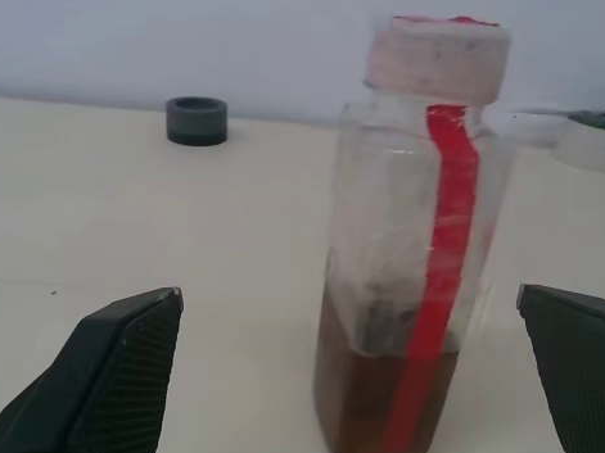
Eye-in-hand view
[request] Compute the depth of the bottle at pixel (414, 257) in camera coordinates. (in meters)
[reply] 0.147
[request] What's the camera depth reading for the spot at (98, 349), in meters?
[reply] 0.069
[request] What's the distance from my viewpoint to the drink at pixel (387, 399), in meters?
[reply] 0.173
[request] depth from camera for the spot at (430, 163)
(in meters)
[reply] 0.136
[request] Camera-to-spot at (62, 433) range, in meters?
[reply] 0.057
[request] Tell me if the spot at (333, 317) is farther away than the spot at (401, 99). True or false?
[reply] true
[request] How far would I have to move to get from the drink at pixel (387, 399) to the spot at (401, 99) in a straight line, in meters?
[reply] 0.101
